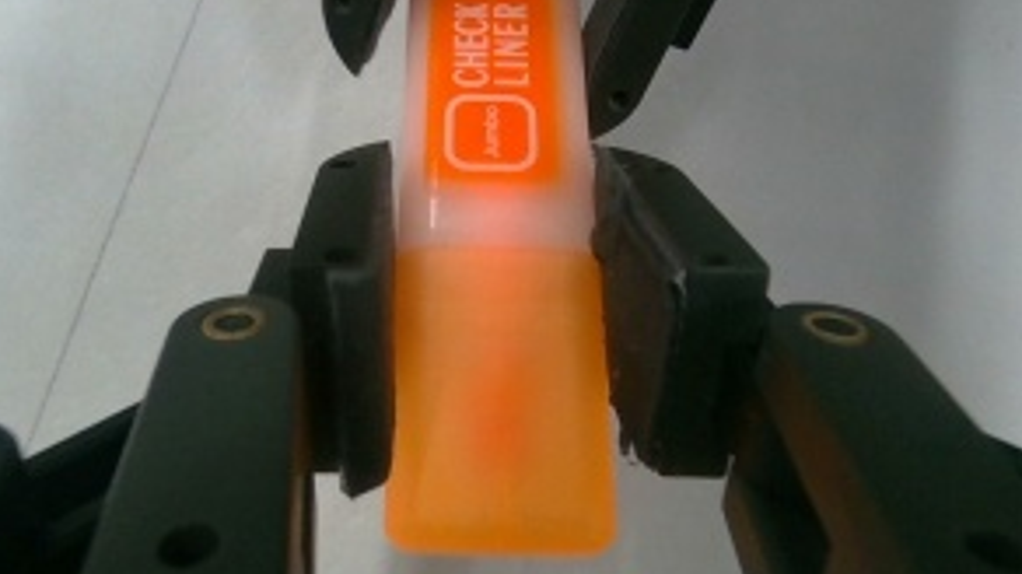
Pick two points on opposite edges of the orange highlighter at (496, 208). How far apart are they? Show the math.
Physical size ≈ 2.2 cm
Edges: (400, 208), (589, 208)
Size in pixels = 589 - 400 = 189 px
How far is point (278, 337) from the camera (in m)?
0.07
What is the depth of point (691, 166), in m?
0.15
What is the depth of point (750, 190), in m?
0.15
